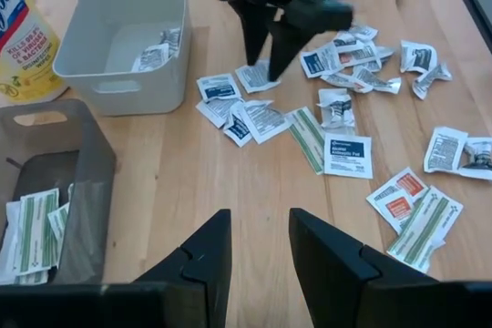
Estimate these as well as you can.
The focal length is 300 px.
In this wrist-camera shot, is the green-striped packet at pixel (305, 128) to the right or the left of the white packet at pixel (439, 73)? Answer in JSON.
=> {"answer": "left"}
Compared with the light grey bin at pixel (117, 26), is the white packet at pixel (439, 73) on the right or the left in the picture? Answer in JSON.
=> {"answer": "right"}
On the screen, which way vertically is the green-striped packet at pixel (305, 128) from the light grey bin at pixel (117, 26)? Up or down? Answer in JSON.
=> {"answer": "down"}
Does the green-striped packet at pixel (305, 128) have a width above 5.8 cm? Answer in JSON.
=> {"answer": false}
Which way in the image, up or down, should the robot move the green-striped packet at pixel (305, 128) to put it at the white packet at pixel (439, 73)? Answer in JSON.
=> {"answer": "up"}
